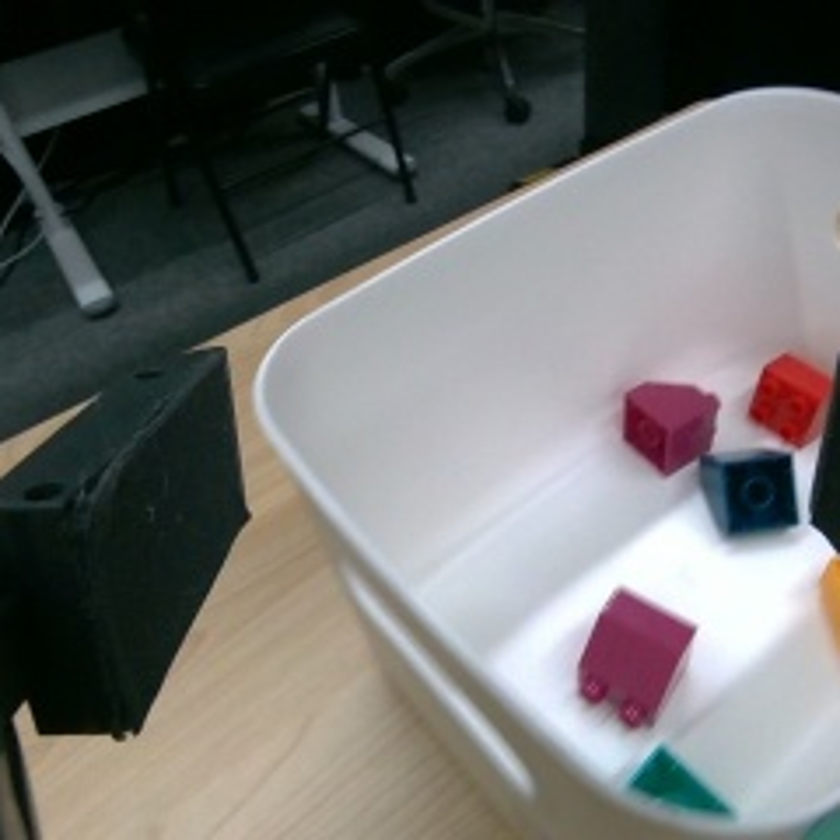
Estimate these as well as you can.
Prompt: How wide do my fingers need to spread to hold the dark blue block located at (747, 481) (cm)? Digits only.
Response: 3.6

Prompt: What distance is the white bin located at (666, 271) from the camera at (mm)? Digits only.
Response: 337

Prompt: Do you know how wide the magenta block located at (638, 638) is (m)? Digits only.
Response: 0.032

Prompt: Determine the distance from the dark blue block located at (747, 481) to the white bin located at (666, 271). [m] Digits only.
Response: 0.098

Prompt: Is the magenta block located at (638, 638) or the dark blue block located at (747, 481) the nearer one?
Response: magenta block

